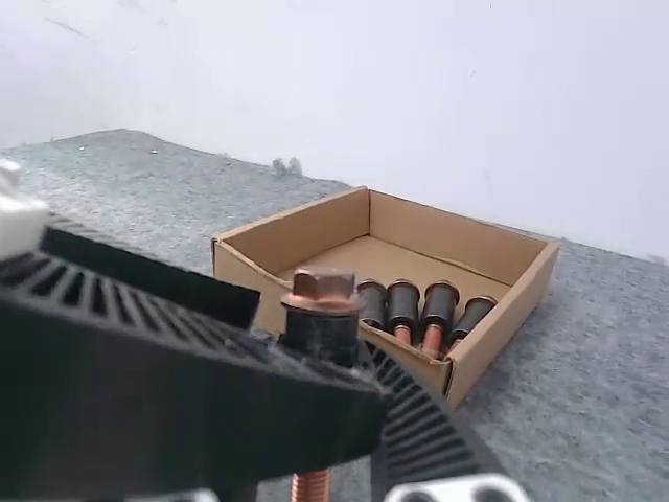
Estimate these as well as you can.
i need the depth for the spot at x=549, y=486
17.9 cm.
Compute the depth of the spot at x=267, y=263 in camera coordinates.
29.4 cm.
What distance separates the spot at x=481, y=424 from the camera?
20.5 cm.
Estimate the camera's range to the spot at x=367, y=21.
42.1 cm.
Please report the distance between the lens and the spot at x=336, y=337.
11.2 cm.
